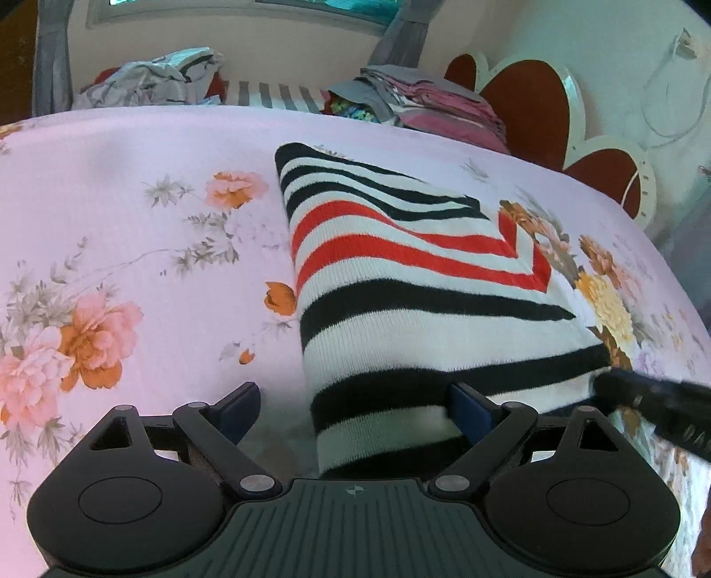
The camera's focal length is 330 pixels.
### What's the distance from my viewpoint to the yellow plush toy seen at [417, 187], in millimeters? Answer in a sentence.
I can't answer that: there isn't a yellow plush toy in the photo.

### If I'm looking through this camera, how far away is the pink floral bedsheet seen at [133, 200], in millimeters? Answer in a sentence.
From the viewpoint of this photo, the pink floral bedsheet seen at [133, 200] is 231 millimeters away.

